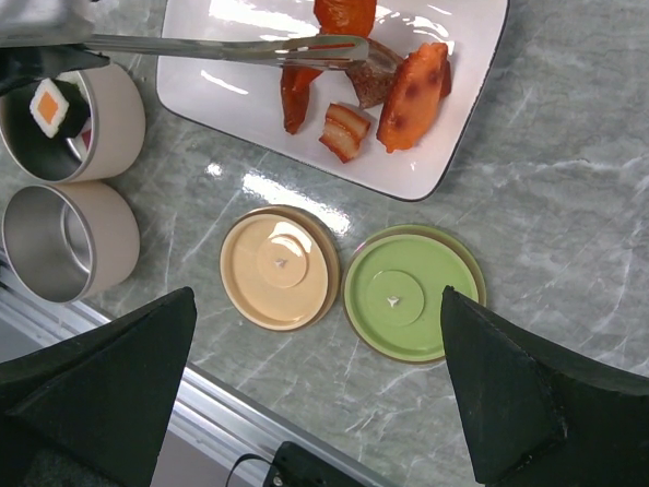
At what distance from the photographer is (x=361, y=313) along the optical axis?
0.361 m

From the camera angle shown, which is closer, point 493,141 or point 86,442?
point 86,442

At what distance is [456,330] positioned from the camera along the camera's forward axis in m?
0.128

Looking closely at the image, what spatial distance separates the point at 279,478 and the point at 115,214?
1.015ft

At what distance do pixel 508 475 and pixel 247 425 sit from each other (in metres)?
0.396

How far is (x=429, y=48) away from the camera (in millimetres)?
277

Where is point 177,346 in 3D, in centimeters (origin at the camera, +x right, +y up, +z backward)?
(-4.6, -3.2, -13.4)

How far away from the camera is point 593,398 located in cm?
6.1

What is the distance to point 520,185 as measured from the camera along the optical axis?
1.001 ft

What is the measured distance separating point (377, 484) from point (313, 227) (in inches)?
9.97

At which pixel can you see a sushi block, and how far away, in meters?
(51,104), 0.374 meters

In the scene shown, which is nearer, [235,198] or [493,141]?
[493,141]

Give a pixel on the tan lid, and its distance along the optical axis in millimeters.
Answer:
[279,266], 374 millimeters

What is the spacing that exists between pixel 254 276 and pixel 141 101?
19.2 cm

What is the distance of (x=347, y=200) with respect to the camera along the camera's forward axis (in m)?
0.353

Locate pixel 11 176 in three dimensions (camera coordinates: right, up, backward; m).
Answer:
(-0.356, 0.076, -0.489)

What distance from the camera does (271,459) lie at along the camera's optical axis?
0.441 m

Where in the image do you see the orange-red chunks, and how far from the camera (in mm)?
[415, 95], 282 mm

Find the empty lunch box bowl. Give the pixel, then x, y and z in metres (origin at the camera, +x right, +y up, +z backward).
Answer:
(66, 242), at (-0.281, 0.001, -0.467)

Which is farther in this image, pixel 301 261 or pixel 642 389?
pixel 301 261

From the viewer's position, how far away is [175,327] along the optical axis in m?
0.131
